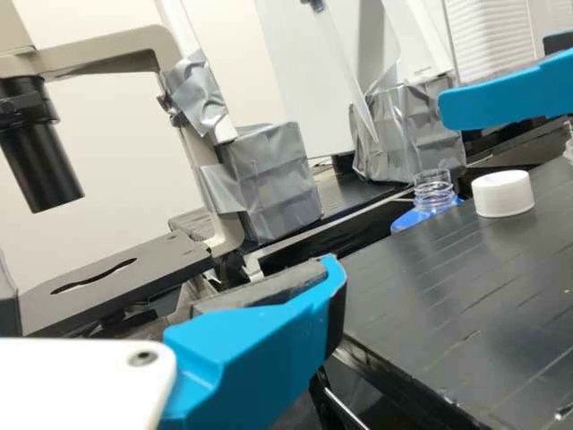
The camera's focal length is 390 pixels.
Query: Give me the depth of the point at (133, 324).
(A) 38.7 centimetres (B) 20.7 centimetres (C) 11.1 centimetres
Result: (A)
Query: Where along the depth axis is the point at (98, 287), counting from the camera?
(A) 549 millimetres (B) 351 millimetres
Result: (B)
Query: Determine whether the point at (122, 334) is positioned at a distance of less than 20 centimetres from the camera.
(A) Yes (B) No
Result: (B)
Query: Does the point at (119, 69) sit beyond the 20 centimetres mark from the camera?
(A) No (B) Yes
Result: (B)
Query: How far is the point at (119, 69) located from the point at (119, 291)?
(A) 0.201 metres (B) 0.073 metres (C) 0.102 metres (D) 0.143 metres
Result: (A)
